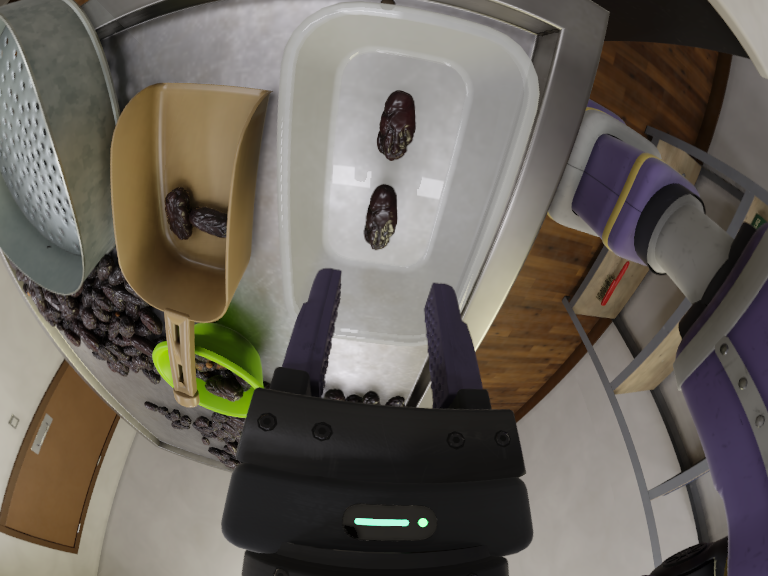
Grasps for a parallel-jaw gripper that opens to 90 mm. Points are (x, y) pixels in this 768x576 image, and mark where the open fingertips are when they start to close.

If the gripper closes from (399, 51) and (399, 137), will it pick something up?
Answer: No

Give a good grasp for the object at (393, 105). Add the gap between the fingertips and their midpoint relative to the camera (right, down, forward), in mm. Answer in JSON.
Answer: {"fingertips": [[361, 117], [432, 130]], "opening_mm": 42, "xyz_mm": [8, -94, 150]}

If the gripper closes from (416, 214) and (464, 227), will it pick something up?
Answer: No

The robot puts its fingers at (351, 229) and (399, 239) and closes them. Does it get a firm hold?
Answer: Yes

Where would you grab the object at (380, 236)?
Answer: [[351, 205], [413, 218]]

